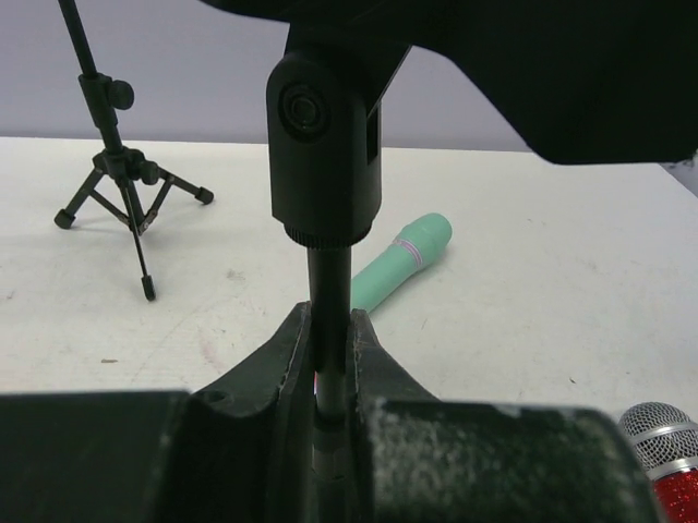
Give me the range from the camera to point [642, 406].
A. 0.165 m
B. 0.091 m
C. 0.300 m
C

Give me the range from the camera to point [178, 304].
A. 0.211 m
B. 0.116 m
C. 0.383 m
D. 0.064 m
C

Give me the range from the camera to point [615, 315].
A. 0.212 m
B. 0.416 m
B

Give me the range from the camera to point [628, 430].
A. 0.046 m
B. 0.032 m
B

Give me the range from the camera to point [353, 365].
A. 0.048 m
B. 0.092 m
B

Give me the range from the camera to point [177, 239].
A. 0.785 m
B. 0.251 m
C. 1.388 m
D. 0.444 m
D

